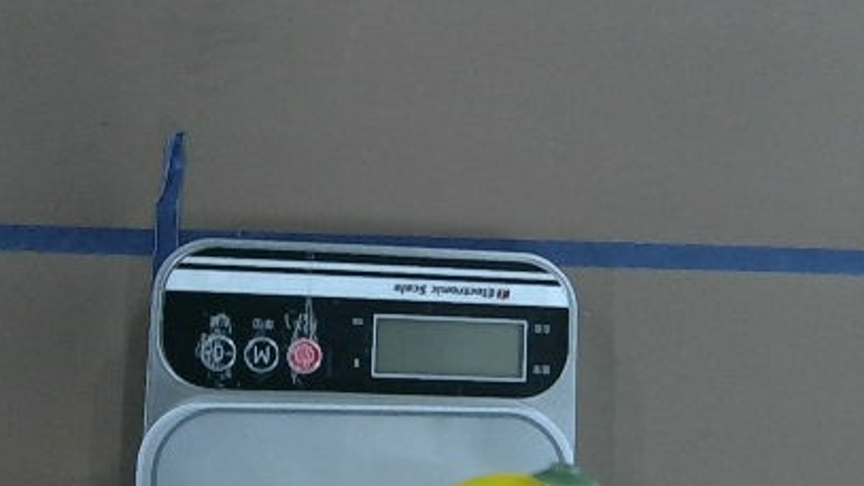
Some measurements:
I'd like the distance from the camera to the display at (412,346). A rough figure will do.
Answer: 35 cm
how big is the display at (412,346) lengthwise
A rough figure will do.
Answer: 5 cm
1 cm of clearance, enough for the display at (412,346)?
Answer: No
